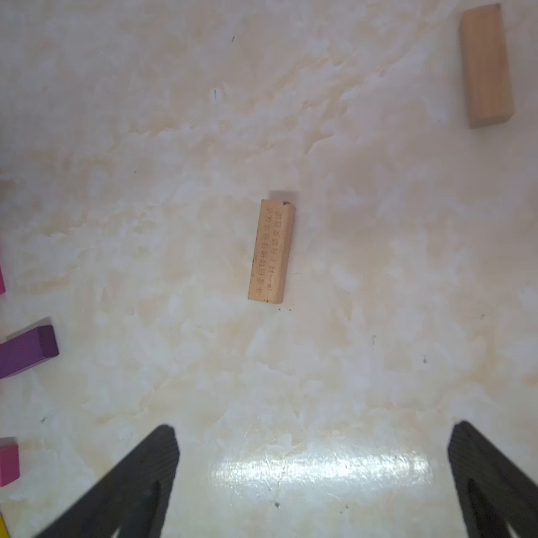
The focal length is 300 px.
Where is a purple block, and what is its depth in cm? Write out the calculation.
Pixel: (19, 353)
Edges: (17, 335), (31, 366)
Apparent span = √((31 − 17)² + (366 − 335)²) = 34 px
Actual span ≈ 3.1 cm
Depth = focal length × actual span / apparent span = 300 × 3.1 / 34 = 27.4 cm
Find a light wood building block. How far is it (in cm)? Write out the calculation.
Pixel: (276, 211)
Edges: (264, 301), (278, 201)
Apparent span = √((278 − 264)² + (301 − 201)²) = 101 px
Actual span ≈ 7.4 cm
Depth = focal length × actual span / apparent span = 300 × 7.4 / 101 = 22.0 cm
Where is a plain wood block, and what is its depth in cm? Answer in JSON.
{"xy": [483, 47], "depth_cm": 21.1}
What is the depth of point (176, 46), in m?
0.281
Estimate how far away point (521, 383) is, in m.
0.206
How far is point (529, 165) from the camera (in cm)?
21.2
